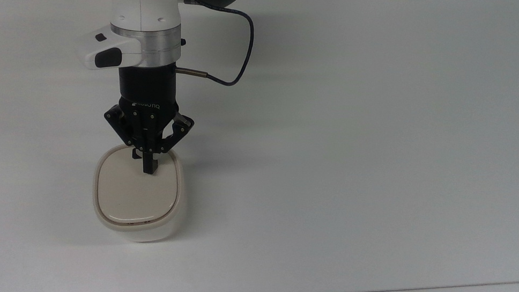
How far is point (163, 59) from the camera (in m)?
0.594
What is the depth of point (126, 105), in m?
0.657
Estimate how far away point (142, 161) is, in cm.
69.8
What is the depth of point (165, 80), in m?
0.617
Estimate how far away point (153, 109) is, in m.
0.649
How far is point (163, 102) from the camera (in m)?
0.628
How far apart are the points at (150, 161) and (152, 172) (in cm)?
1.9
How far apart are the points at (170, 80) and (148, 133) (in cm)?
8.9
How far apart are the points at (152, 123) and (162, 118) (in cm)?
1.6
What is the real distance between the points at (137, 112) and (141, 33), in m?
0.127
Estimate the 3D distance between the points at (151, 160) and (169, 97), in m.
0.110
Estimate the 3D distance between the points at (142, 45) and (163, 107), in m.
0.102
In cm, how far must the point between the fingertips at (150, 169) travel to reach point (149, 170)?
1.3
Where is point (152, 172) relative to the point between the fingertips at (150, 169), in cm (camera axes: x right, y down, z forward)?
0.4, 0.2, -1.2
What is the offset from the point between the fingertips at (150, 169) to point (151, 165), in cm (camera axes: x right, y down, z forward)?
0.4, -1.0, -1.8
